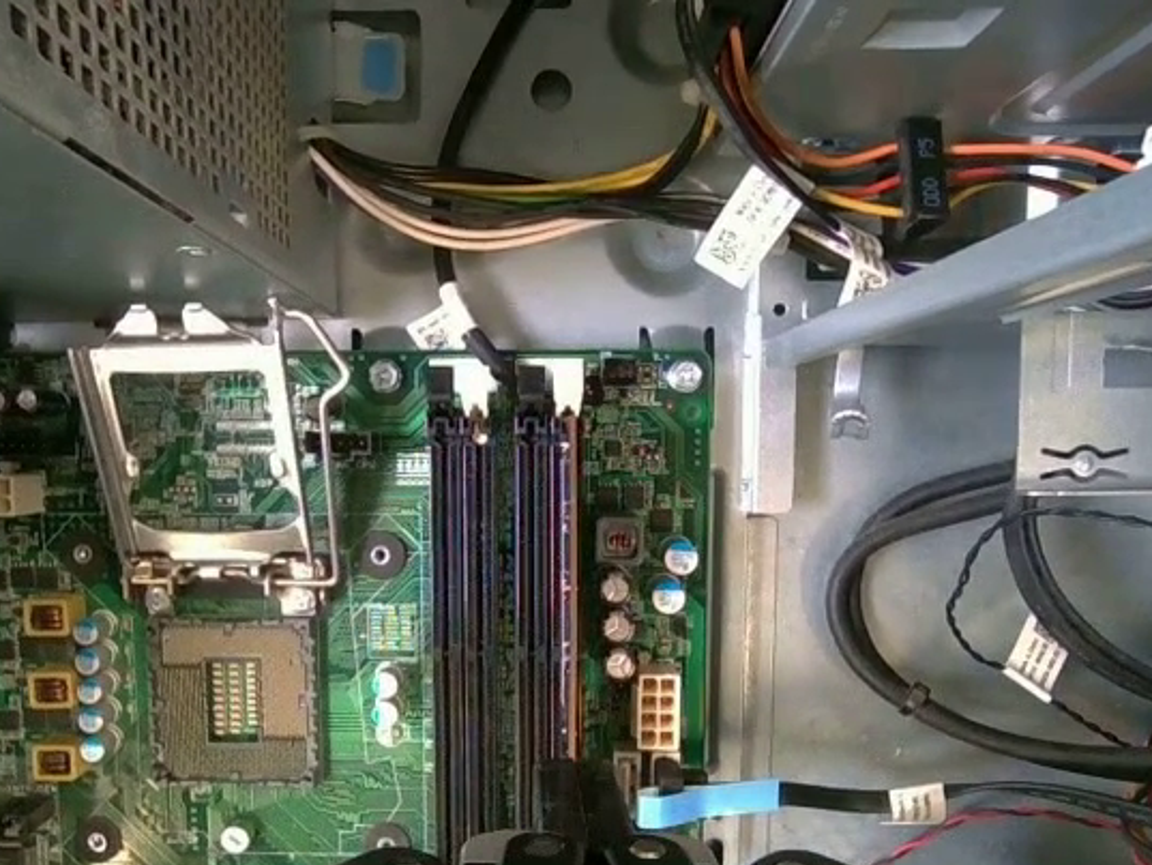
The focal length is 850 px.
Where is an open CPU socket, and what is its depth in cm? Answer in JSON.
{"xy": [226, 707], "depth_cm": 21.3}
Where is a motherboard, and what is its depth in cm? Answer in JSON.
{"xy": [258, 642], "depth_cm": 21.0}
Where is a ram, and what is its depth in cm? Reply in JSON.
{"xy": [569, 602], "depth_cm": 19.3}
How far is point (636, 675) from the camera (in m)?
0.20
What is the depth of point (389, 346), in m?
0.21
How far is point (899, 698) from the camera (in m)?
0.21
